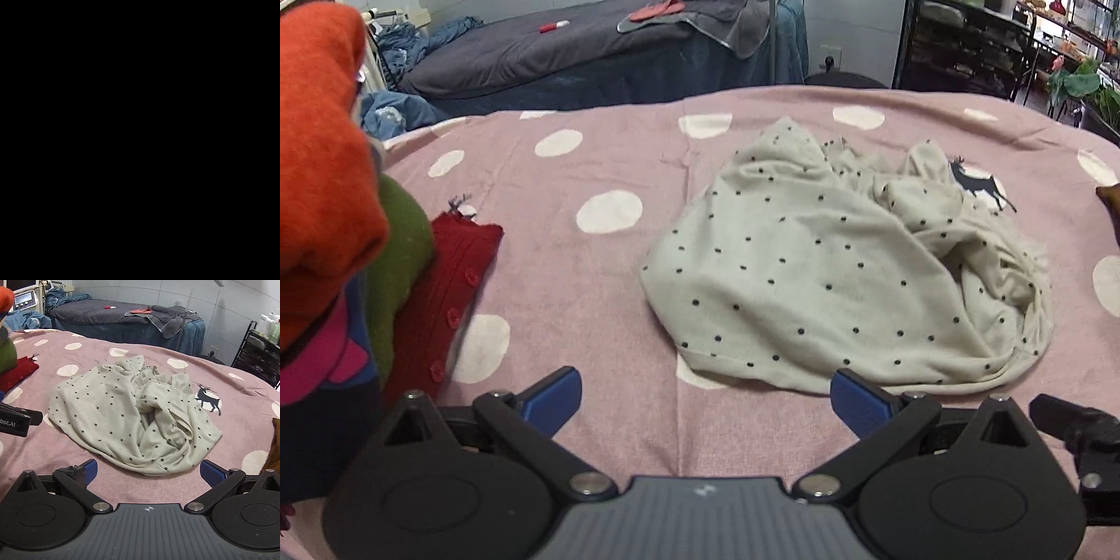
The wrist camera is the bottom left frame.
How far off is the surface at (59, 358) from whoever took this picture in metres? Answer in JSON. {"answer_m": 0.480}
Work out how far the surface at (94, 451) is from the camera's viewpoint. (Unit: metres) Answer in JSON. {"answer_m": 0.244}
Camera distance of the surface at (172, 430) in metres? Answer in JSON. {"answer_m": 0.246}
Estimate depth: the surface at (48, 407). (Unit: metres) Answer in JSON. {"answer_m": 0.296}
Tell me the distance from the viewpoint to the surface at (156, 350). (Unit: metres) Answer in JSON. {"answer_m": 0.533}
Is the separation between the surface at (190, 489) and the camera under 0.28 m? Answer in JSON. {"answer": true}
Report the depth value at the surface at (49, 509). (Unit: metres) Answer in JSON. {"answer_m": 0.048}
